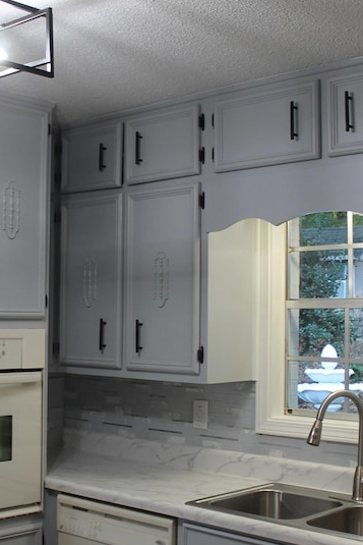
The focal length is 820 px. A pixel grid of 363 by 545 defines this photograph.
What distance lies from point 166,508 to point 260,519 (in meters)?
0.38

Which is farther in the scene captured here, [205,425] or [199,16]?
[205,425]

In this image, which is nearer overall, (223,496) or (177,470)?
(223,496)

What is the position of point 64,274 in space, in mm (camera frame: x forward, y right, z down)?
(3840, -553, 10)

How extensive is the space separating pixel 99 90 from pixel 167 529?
5.72 feet

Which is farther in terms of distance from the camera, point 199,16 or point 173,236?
point 173,236

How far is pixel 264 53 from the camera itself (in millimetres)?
2907

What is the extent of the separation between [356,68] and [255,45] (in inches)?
15.1

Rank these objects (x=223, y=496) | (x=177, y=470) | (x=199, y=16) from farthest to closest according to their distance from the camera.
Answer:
1. (x=177, y=470)
2. (x=223, y=496)
3. (x=199, y=16)

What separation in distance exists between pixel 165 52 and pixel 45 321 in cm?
123

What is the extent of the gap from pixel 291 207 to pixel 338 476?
1.06 metres

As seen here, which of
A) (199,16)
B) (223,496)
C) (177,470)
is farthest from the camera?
(177,470)

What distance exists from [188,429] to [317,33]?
183cm

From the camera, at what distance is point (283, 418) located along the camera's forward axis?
3438 millimetres

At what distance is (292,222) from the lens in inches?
140

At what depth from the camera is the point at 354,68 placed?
116 inches

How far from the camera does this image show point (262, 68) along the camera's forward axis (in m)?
3.07

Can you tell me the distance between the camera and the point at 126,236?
3612 mm

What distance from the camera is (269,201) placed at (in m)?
3.15

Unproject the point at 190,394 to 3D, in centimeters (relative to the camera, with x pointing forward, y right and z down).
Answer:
(372, 4, 56)

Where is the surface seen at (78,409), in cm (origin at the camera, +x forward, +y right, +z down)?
(416, -53, 70)

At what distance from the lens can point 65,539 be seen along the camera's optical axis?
3307mm

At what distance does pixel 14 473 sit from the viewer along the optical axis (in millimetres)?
3294
